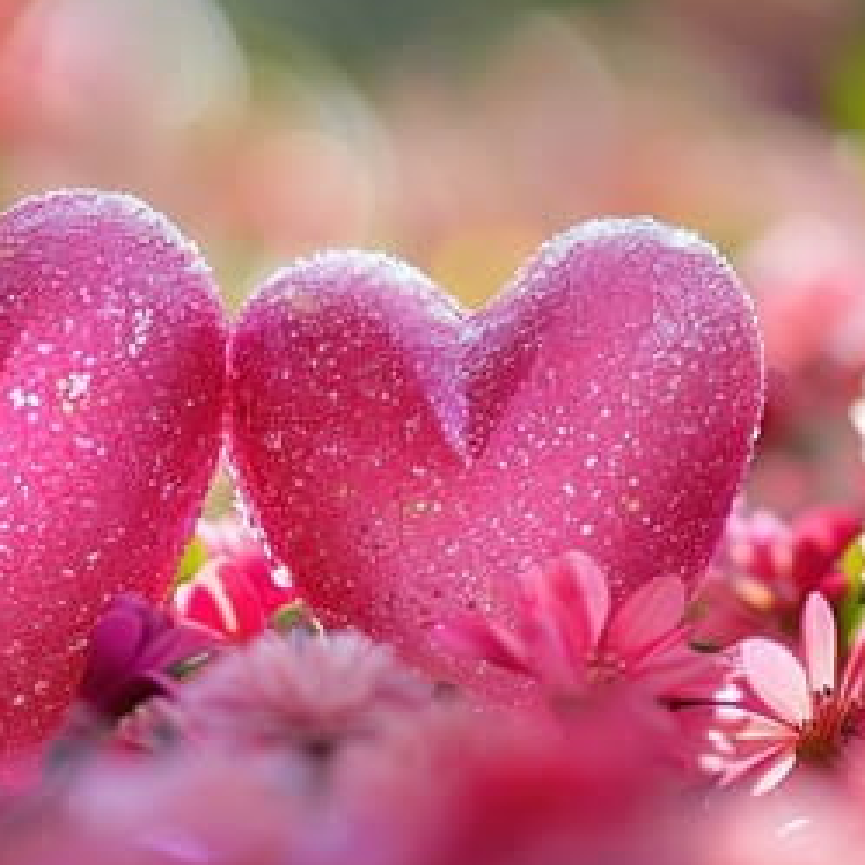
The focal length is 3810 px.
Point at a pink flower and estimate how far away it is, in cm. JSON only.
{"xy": [588, 633], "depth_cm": 32.5}
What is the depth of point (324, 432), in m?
0.35
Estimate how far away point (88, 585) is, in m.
0.35
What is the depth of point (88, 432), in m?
0.34
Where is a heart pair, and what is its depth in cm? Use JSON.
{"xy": [140, 401], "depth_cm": 34.5}
